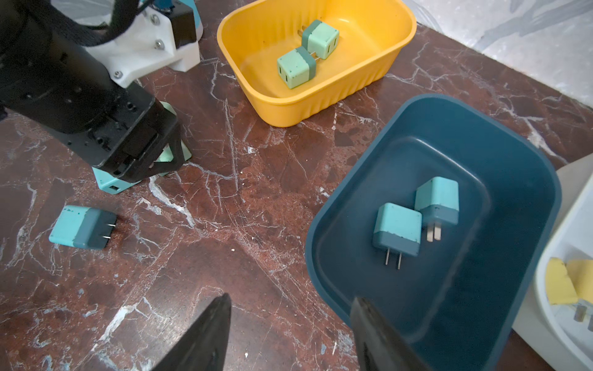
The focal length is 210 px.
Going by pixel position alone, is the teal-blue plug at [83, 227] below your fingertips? No.
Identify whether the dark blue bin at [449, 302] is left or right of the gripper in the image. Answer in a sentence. The answer is right.
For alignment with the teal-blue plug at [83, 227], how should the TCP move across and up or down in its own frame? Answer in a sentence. It's 0.225 m to the left and 0.049 m down.
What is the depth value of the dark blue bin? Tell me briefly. About 0.213 m.
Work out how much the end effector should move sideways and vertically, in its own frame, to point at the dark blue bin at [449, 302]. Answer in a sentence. The in-plane displacement from the gripper axis to the dark blue bin at [449, 302] amounts to 0.163 m to the right and 0.106 m down.
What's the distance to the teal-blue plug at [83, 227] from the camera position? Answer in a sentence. It's about 0.225 m away.
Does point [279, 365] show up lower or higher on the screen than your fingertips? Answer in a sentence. Point [279, 365] is lower in the shot.
